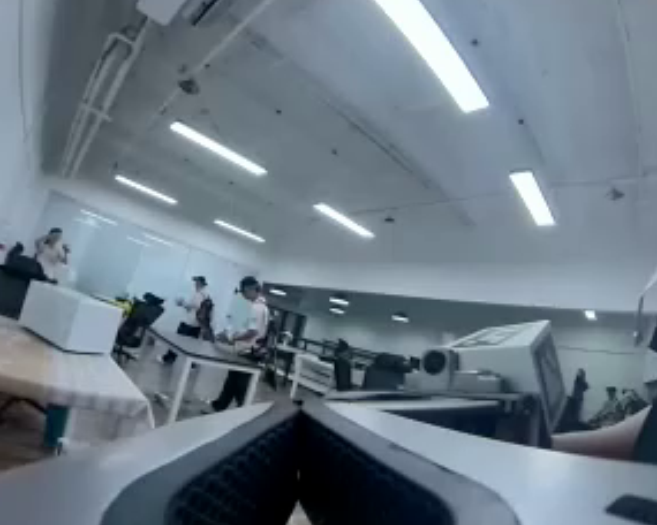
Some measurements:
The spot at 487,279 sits 5.11m from the camera.
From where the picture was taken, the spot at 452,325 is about 5.31m away.
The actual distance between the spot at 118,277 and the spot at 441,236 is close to 5.08m.
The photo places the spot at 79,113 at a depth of 3.07m.
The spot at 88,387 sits 1.03m from the camera.
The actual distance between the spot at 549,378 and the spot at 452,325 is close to 5.48m.
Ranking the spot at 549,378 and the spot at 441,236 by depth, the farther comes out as the spot at 441,236.
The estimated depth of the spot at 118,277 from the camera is 4.70m.
